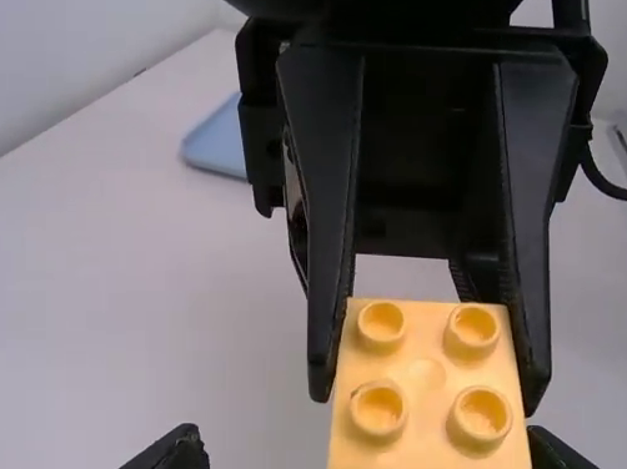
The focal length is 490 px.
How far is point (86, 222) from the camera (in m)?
0.41
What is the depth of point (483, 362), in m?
0.08
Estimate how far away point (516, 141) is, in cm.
10.5
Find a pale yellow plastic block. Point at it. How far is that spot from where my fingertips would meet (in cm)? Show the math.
Where the fingertips would meet: pixel (359, 452), depth ≈ 9.5 cm
Pale yellow plastic block: pixel (427, 459), depth ≈ 7.3 cm
Ahead = object depth - fingertip depth = 7.3 - 9.5 = -2.2 cm
Right of the fingertips ≈ 1.0 cm
Down from the fingertips ≈ -0.7 cm
Distance = √(ahead² + right² + down²) = √((-2.2)² + 1.0² + (-0.7)²) = 2.5 cm
